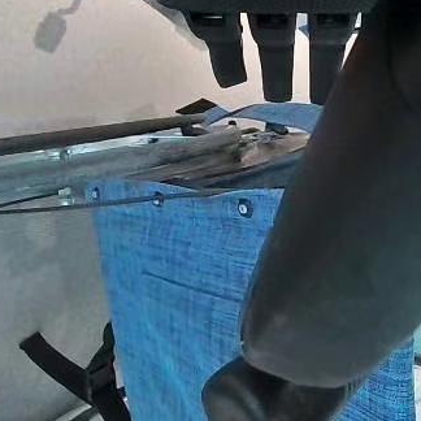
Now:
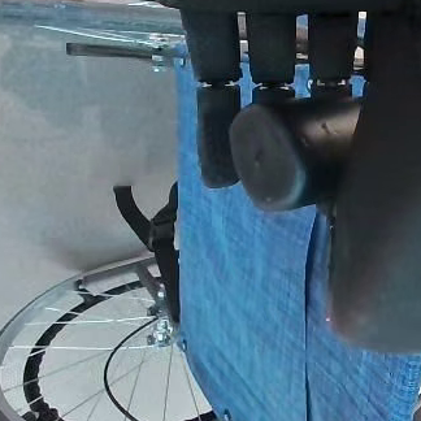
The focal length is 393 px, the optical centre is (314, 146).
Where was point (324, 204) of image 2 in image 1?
on the gripper
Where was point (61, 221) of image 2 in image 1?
out of view
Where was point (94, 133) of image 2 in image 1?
out of view
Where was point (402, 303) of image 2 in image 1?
on the gripper
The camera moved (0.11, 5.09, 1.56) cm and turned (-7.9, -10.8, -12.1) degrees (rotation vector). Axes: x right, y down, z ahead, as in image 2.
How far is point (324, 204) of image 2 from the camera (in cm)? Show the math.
In image 1: it moves with the camera, so can't triangulate
Depth by eye ~ 8.2 cm
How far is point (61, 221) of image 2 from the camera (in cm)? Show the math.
In image 1: out of view, so can't triangulate
Depth by eye ~ 75.9 cm
